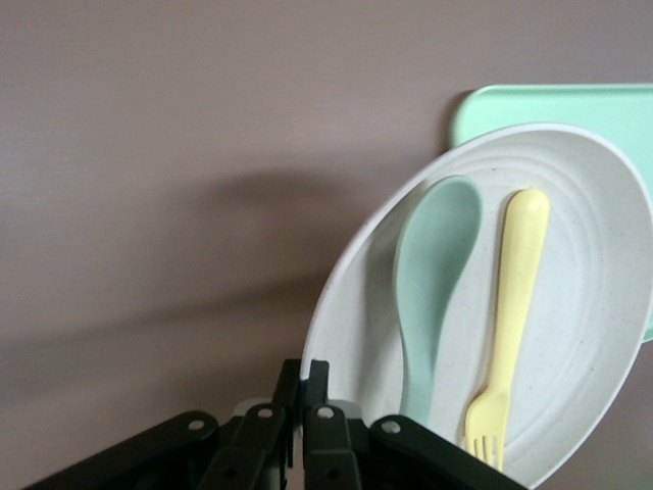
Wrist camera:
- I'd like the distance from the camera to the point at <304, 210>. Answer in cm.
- It's about 27.4 cm away.
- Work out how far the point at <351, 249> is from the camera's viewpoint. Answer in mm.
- Somewhere near 144 mm.
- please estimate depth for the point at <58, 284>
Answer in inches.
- It's about 9.0 in away.
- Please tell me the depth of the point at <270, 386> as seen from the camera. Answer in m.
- The depth is 0.287 m.
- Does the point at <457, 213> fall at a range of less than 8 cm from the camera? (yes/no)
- No.
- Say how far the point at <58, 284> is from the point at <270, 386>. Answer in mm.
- 152 mm or so.
